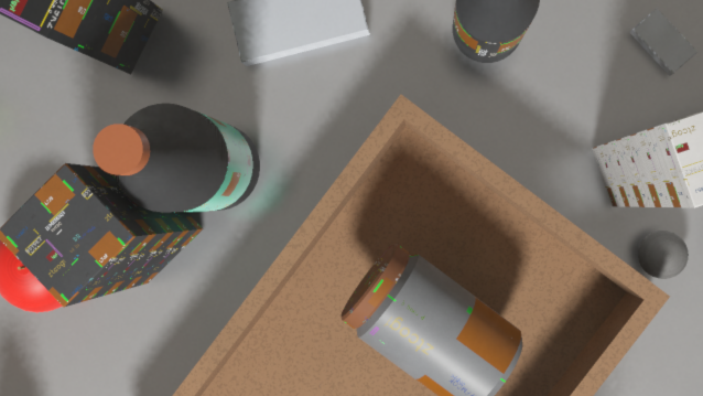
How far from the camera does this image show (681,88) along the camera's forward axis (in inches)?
35.67

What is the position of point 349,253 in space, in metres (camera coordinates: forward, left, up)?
(0.922, 0.001, -0.047)

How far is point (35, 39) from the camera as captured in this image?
0.945 meters

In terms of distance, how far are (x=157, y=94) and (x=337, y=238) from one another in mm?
202

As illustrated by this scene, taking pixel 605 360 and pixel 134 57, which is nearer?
pixel 605 360

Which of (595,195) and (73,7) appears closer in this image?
(73,7)

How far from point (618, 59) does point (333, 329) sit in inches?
13.11

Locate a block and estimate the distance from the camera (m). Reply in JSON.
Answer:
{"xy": [298, 18], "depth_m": 0.902}

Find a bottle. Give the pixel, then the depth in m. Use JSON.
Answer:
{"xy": [495, 4], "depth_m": 0.732}

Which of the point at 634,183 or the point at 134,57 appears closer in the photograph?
the point at 634,183

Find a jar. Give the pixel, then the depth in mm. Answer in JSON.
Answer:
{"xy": [433, 329], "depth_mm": 811}

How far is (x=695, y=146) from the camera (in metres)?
0.629

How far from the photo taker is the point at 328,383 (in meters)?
0.922

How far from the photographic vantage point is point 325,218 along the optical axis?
0.851 m

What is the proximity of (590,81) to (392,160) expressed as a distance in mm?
179

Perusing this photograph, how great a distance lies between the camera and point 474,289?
35.99 inches

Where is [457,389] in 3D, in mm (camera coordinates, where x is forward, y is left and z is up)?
(821, -81, -146)

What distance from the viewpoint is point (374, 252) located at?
0.920 meters

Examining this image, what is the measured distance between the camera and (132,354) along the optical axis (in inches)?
36.90

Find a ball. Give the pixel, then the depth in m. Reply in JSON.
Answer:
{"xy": [662, 254], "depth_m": 0.868}

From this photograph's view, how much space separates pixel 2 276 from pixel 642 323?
1.678 feet
